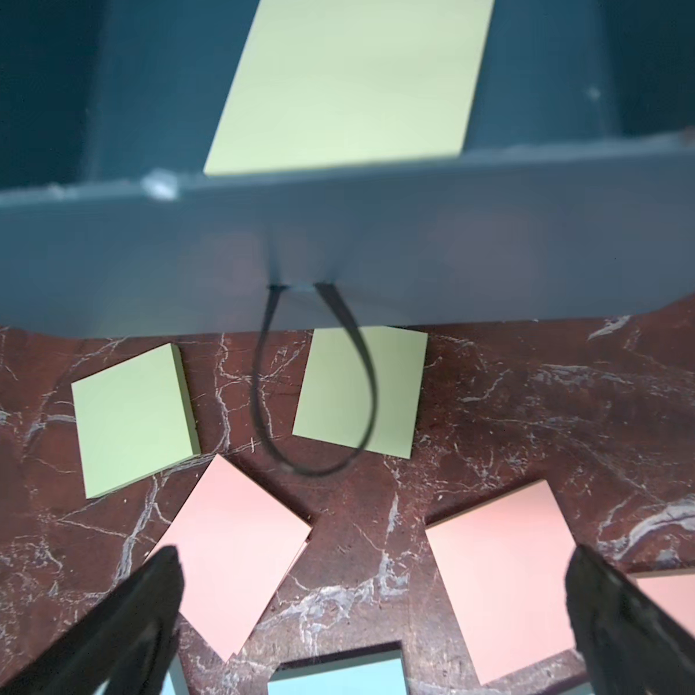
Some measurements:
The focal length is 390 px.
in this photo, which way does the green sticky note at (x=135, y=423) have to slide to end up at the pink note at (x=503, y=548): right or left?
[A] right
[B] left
A
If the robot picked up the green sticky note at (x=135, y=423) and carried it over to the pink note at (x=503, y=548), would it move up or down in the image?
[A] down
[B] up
A
